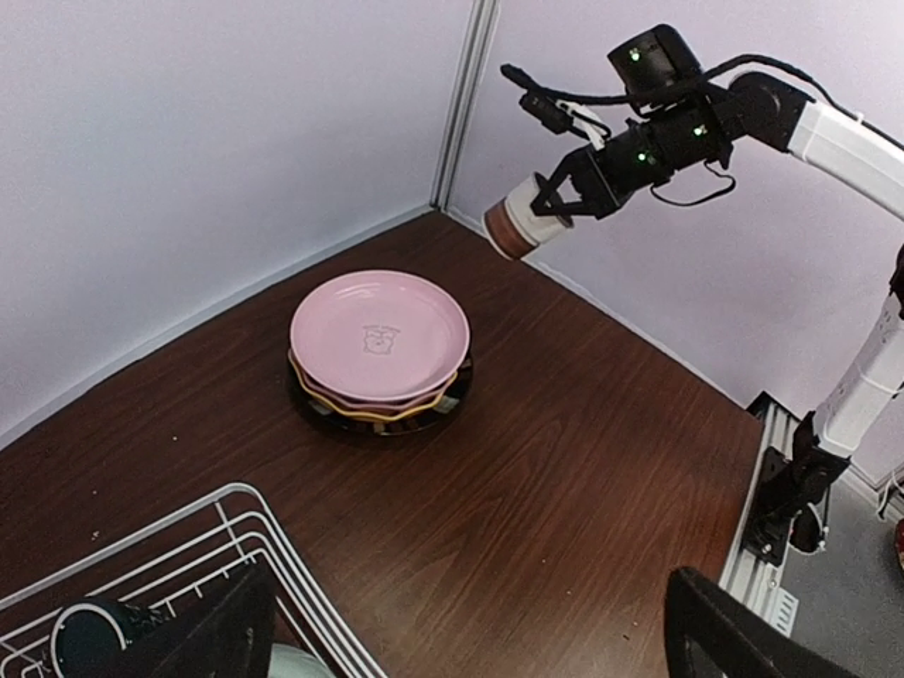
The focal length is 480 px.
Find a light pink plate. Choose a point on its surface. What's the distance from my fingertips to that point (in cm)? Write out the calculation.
Where the fingertips would meet: pixel (469, 600), depth ≈ 9.3 cm
Light pink plate: pixel (377, 335), depth ≈ 54.0 cm
Ahead = object depth - fingertip depth = 54.0 - 9.3 = 44.7 cm
Right of the fingertips ≈ -10.0 cm
Down from the fingertips ≈ -7.4 cm
Total distance = √(ahead² + right² + down²) = √(44.7² + (-10.0)² + (-7.4)²) = 46.4 cm
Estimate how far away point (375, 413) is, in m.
0.477
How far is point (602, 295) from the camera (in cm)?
81.5
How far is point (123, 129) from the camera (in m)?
0.360
